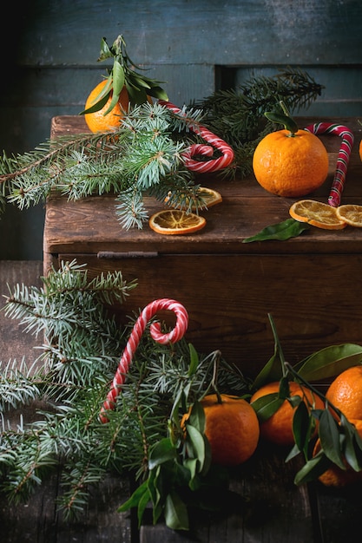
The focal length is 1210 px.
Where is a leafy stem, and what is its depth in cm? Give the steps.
Position in the image: (283, 119)
Edge pixels: (266, 111), (297, 131)
Apparent size = sqrt((297 - 266)^2 + (131 - 111)^2) = 37 px
Physical size ≈ 3.4 cm
Depth = focal length * physical size / apparent size = 1210 * 3.4 / 37 = 111.2 cm
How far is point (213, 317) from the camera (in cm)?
116.0
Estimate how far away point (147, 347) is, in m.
1.151
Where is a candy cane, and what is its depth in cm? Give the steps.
Position in the image: (136, 341)
Edge pixels: (100, 418), (175, 301)
Apparent size = sqrt((175 - 100)^2 + (418 - 301)^2) = 139 px
Physical size ≈ 12.6 cm
Depth = focal length * physical size / apparent size = 1210 * 12.6 / 139 = 109.7 cm
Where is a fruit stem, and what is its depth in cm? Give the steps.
Position in the image: (312, 389)
Edge pixels: (284, 363), (341, 415)
Apparent size = sqrt((341 - 284)^2 + (415 - 363)^2) = 77 px
Physical size ≈ 6.5 cm
Depth = focal length * physical size / apparent size = 1210 * 6.5 / 77 = 102.1 cm
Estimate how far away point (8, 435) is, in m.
1.074
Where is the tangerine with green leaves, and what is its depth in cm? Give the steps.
Position in the image: (290, 159)
Edge pixels: (273, 113), (302, 195)
Apparent size = sqrt((302 - 273)^2 + (195 - 113)^2) = 87 px
Physical size ≈ 8.3 cm
Depth = focal length * physical size / apparent size = 1210 * 8.3 / 87 = 115.4 cm
